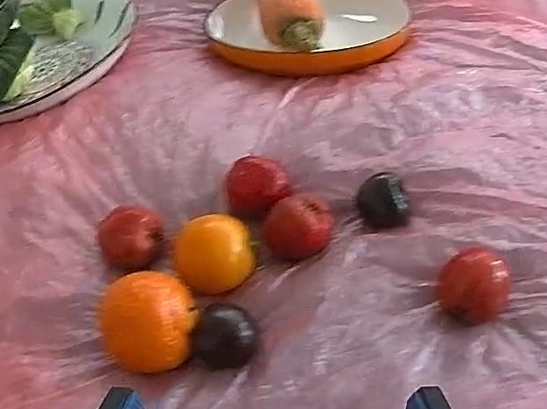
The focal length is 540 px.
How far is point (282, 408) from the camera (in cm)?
20.4
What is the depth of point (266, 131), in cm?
32.1
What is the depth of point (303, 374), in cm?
21.4
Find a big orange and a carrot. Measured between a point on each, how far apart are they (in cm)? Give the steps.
Big orange: pixel (147, 318), depth ≈ 21.4 cm
Carrot: pixel (293, 18), depth ≈ 36.4 cm
Difference in the image plane ≈ 21.0 cm
Depth difference = 36.4 - 21.4 = 15.0 cm
Total distance = sqrt(difference in the image plane^2 + depth difference^2) = sqrt(21.0^2 + 15.0^2) = 25.8 cm
